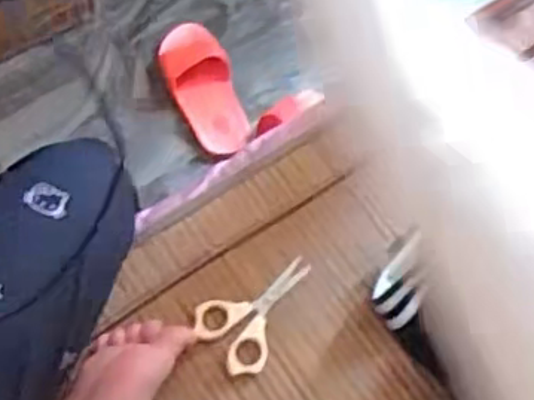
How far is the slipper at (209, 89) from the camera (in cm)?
127.3
